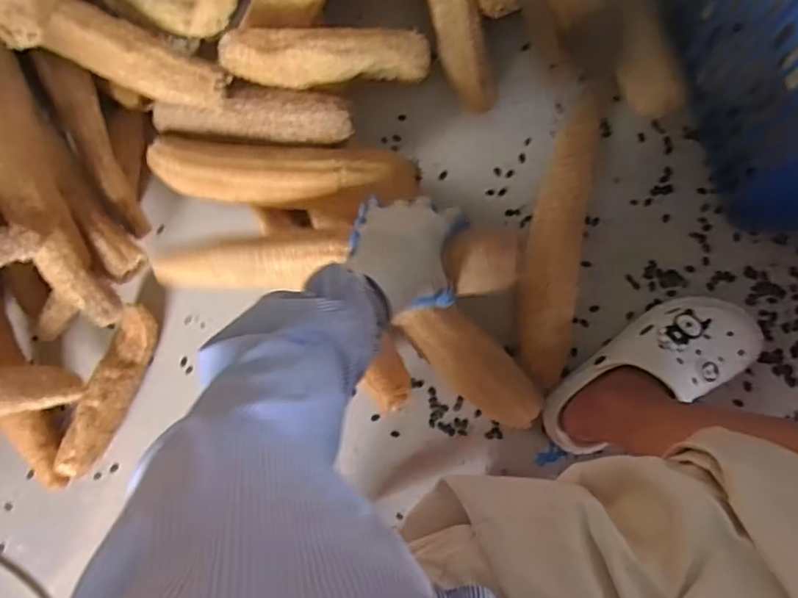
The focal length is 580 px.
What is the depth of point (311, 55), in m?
0.66
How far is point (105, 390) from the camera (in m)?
0.75
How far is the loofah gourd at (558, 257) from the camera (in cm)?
72.0
